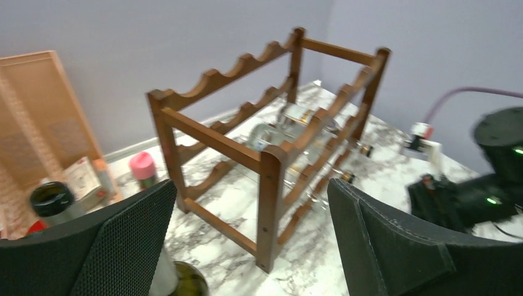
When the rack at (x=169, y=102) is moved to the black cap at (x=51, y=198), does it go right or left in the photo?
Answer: Left.
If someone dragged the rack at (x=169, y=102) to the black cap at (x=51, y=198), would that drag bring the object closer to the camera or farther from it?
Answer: Closer.
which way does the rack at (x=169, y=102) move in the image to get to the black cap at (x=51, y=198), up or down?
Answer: Down.
